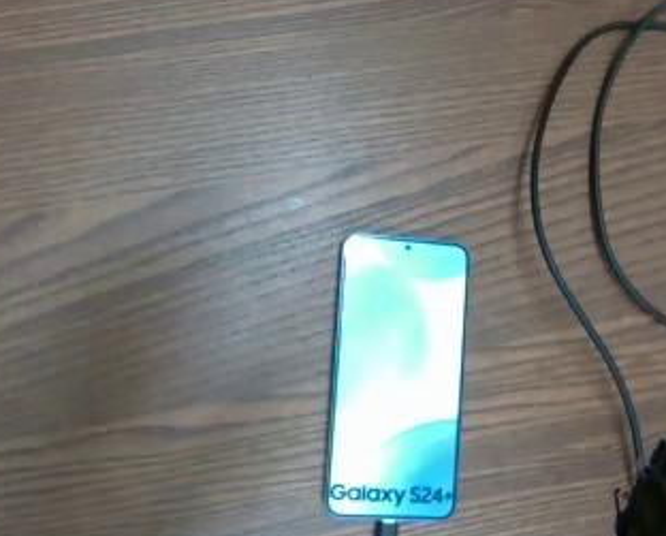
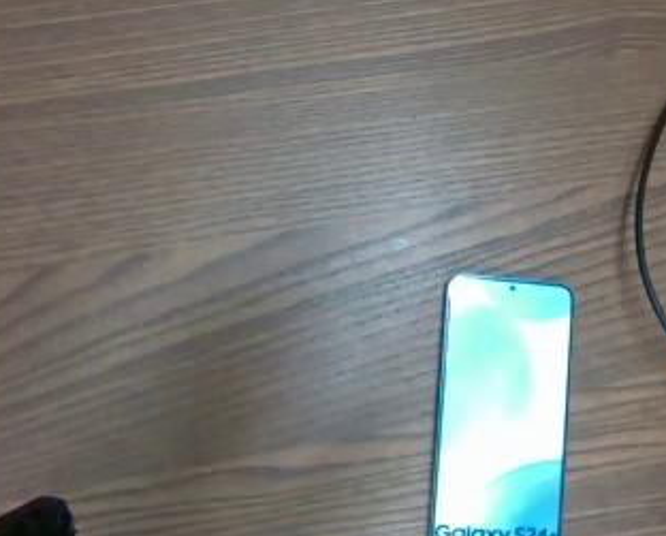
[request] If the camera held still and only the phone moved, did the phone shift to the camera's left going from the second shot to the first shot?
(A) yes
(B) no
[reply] A
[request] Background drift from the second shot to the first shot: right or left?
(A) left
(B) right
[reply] A
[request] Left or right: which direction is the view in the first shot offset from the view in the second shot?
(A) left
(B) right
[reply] B
